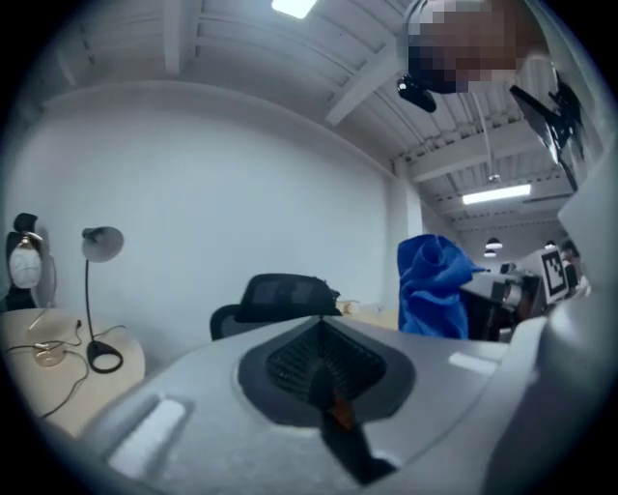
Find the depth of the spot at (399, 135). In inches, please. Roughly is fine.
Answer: 60 inches, roughly.
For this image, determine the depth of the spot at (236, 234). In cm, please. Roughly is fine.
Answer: 90 centimetres or so.
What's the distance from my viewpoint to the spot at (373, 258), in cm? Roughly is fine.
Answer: Around 155 centimetres.
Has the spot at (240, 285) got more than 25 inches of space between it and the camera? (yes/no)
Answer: yes
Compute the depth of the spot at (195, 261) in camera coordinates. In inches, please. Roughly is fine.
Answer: Around 30 inches.
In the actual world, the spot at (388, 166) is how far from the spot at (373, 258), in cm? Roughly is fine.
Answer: Approximately 137 centimetres.
